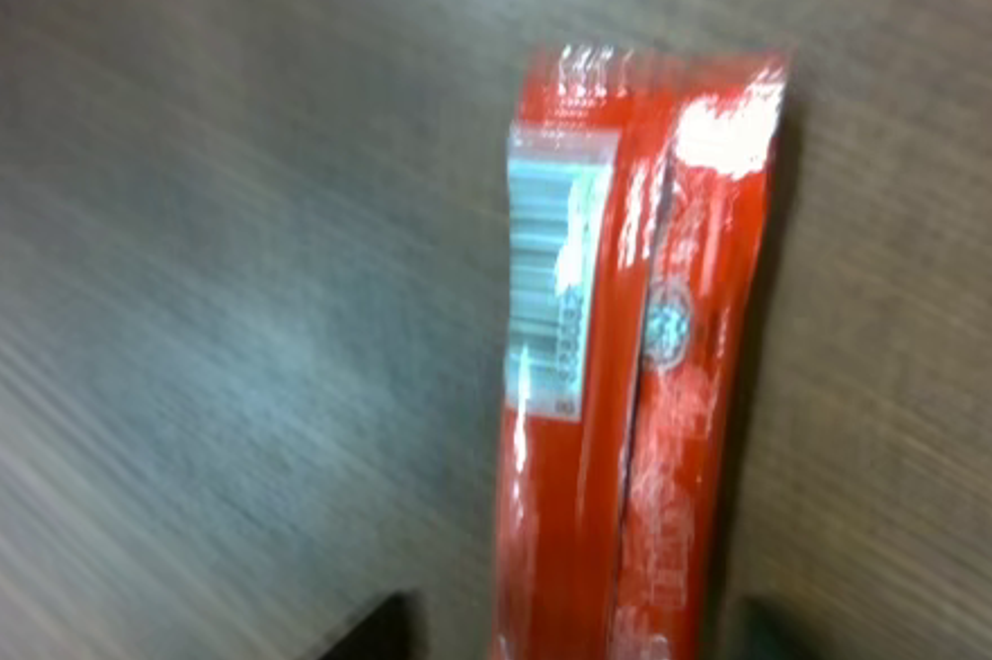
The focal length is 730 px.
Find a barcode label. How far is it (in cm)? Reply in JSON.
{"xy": [560, 161], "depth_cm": 7.8}
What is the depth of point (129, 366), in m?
0.135
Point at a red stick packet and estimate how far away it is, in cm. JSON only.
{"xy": [639, 158], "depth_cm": 7.5}
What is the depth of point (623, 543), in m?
0.083
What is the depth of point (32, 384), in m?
0.147
